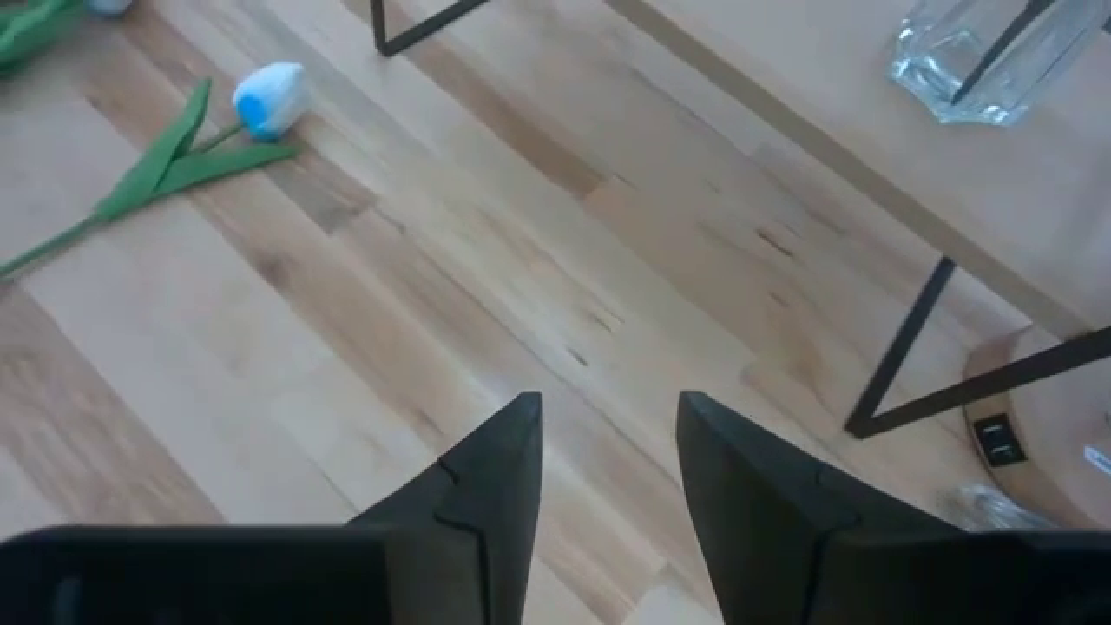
<question>Teleop here, how wide is the white tulip @ (271, 94) so I can set the jaws? Measure in centimetres.</question>
<answer>4.2 centimeters</answer>
<question>From this vantage point, how far off is the green stem @ (47, 249)? Measure in centimetres.</question>
<answer>30.2 centimeters</answer>
